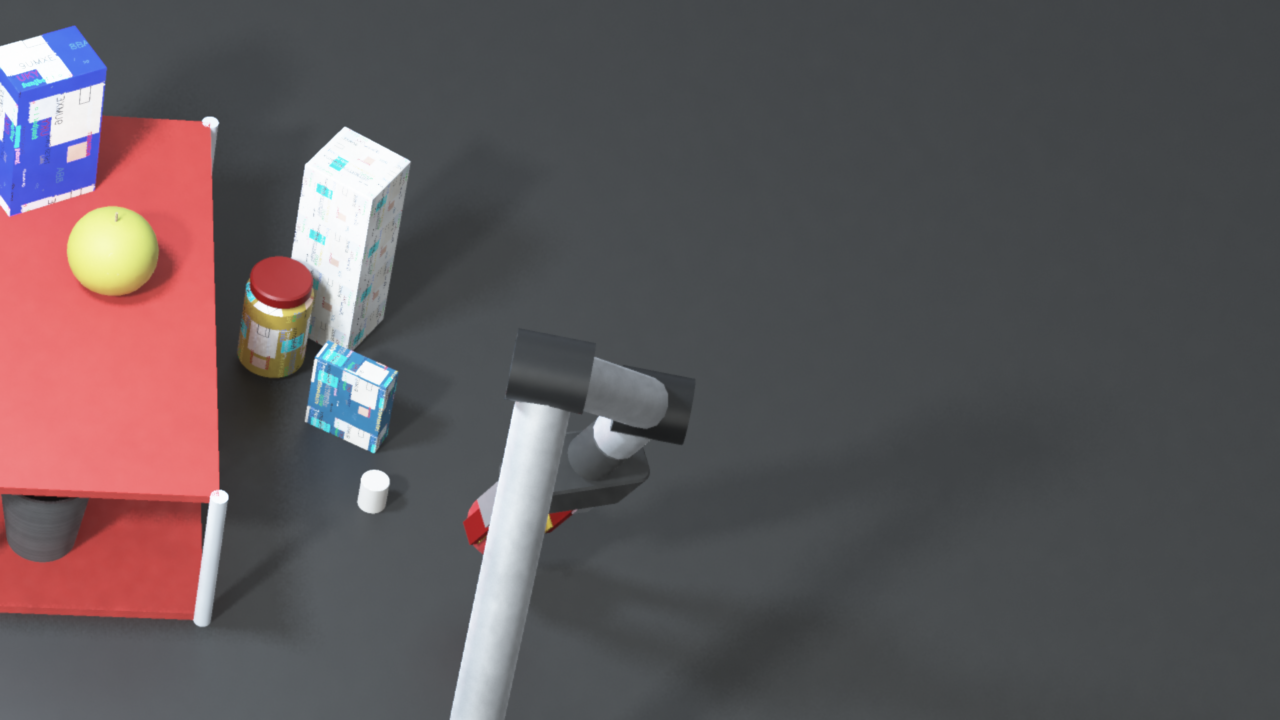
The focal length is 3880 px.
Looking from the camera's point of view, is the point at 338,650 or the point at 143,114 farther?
the point at 143,114

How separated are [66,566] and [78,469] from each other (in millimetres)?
163

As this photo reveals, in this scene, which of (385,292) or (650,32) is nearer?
(385,292)

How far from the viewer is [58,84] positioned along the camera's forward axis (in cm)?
353.7

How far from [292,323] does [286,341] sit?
24 mm

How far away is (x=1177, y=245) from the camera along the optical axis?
4135 mm

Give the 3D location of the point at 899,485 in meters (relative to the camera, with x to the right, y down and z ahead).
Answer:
(0.255, 0.124, 3.818)

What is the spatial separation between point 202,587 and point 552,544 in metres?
0.362

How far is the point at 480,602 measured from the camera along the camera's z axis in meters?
3.196

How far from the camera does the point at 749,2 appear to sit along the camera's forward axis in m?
4.295

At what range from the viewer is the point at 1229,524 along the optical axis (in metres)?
3.858

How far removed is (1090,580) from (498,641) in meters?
0.795

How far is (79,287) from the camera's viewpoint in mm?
3578

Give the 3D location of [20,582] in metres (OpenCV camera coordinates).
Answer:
(-0.564, 0.203, 3.531)

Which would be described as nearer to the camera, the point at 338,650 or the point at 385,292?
the point at 338,650

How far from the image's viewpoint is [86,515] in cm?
360.0

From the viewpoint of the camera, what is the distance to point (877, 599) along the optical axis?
3707 millimetres
